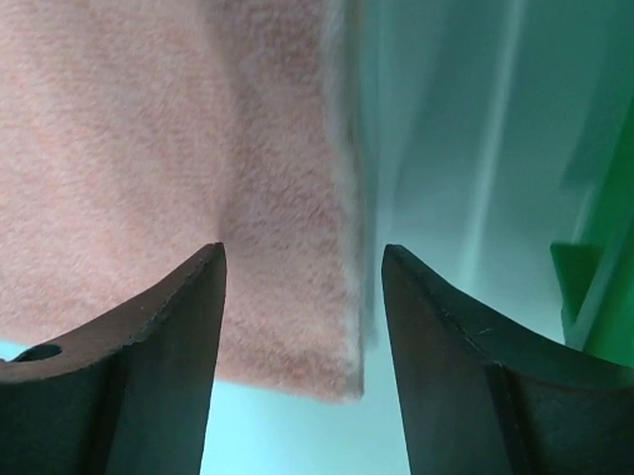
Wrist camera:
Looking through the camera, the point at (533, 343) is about eight centimetres away.
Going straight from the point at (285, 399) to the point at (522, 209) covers eleven centimetres.
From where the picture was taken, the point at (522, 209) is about thirteen centimetres away.
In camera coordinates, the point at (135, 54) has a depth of thirteen centimetres.
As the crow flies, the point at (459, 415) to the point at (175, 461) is six centimetres.
